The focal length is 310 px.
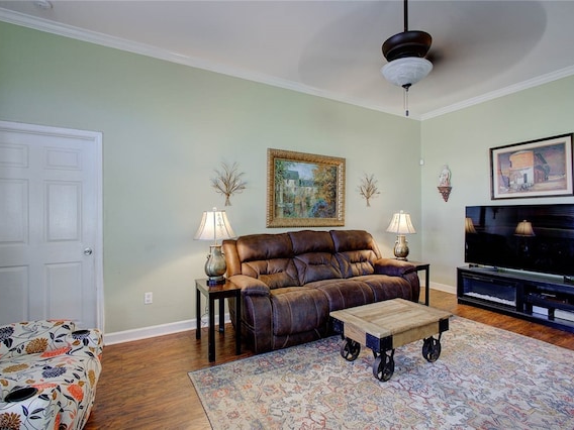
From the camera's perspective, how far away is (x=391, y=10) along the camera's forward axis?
2532mm

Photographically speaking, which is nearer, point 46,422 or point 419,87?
point 46,422

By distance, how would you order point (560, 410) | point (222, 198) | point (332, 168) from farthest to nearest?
1. point (332, 168)
2. point (222, 198)
3. point (560, 410)

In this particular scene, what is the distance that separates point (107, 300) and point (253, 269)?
1.43 m

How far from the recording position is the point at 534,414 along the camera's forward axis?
1.88m

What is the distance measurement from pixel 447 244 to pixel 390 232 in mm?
982

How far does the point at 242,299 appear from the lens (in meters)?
2.85

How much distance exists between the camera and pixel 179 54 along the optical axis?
3.33 metres

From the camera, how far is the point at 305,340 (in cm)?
295

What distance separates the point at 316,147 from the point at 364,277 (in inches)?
73.1

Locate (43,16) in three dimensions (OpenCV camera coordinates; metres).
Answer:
(-2.10, -1.72, 2.76)

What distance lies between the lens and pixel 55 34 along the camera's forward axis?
288cm

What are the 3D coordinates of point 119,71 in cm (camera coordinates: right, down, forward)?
(-166, -143, 313)

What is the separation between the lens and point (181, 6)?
2.59 m

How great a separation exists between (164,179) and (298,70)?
1.99 metres

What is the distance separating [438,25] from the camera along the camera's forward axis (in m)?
2.71

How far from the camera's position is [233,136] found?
368 centimetres

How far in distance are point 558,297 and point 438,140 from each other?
2818 millimetres

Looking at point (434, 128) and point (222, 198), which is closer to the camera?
point (222, 198)

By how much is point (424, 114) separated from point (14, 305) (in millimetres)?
5907

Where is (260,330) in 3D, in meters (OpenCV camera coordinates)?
(-0.23, 1.02, 2.74)

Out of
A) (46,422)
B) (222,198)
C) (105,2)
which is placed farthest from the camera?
(222,198)

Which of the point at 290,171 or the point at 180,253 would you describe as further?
the point at 290,171
